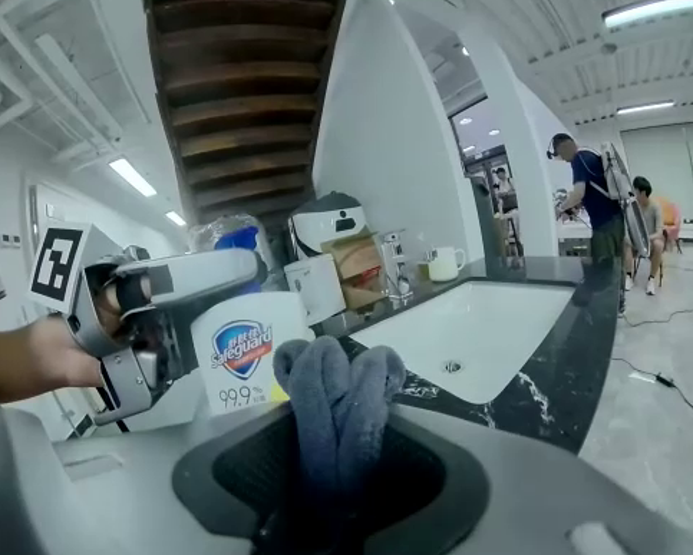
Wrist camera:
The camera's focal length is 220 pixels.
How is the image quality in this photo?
The scene is brightly lit, but the picture is somewhat soft and has strong wide-angle distortion.
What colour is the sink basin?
White
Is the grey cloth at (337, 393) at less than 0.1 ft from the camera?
no
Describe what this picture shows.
A wide-angle view from a gripper shows a bunched cloth, a Safeguard package and a sink set in a dark countertop, with a staircase overhead and people in the background.
